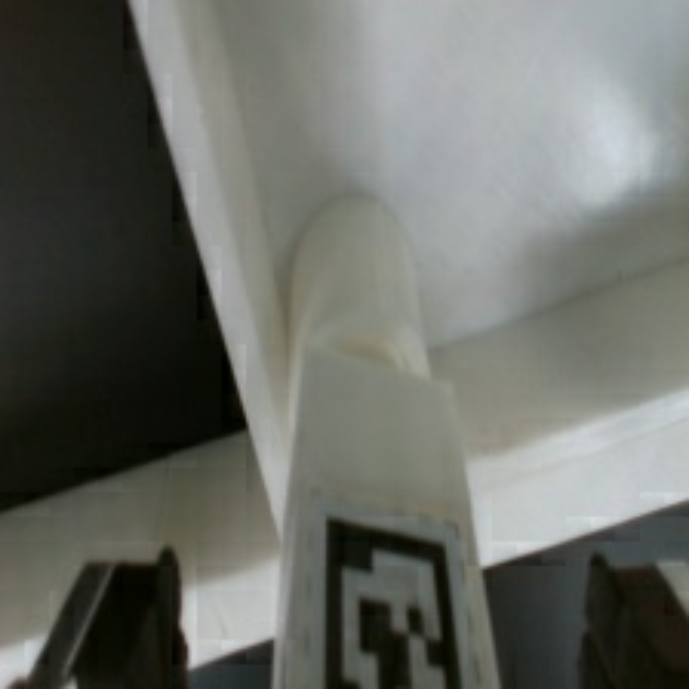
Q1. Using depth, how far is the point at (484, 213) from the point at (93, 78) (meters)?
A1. Just about 0.094m.

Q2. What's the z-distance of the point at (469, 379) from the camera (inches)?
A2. 5.3in, roughly.

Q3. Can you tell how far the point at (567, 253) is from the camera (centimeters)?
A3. Close to 13.3cm.

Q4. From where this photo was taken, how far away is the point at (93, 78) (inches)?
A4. Approximately 4.2in.

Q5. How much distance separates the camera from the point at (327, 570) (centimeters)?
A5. Around 7.4cm.

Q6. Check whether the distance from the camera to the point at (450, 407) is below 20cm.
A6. yes

